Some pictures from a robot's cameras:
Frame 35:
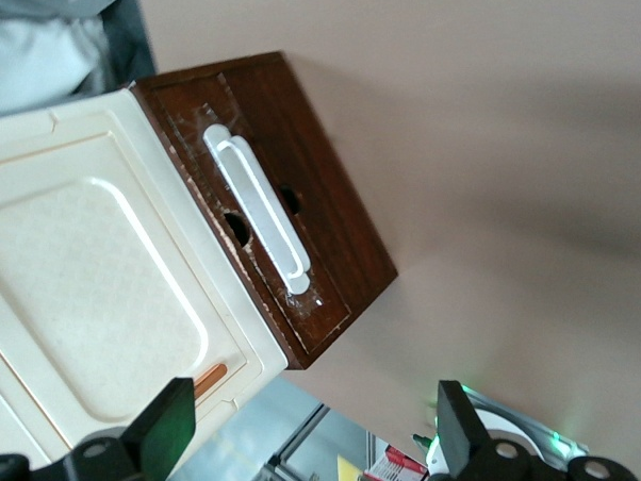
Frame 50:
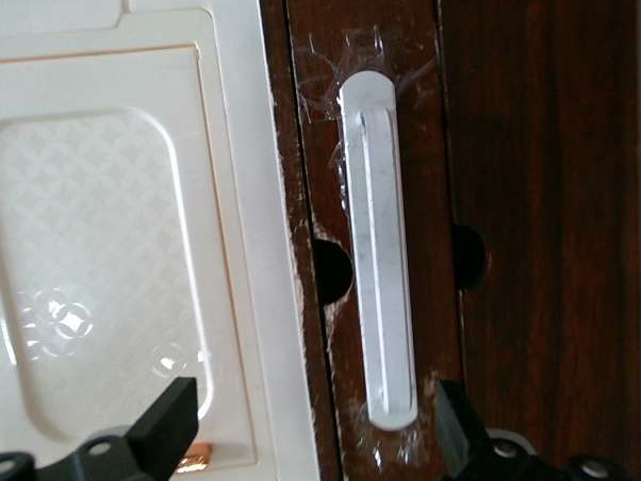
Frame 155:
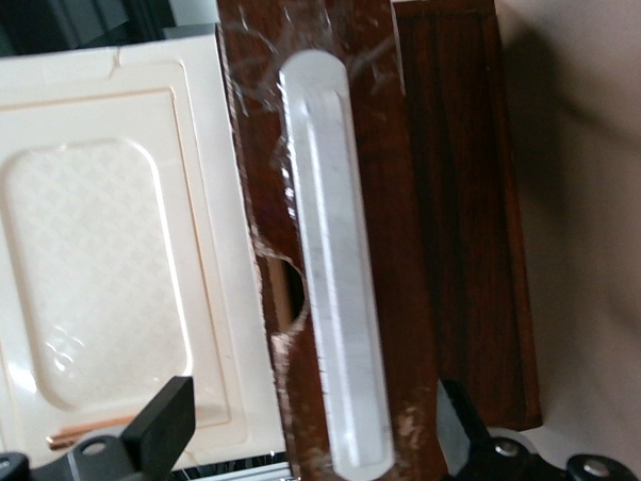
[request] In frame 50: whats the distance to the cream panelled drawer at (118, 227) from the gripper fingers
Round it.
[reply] 0.16 m
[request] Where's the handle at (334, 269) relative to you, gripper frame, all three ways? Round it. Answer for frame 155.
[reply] right: 0.01 m, up: 0.04 m, forward: 0.01 m
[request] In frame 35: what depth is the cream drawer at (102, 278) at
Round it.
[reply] 0.36 m
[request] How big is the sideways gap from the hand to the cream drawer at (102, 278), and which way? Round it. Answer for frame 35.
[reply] left: 0.20 m
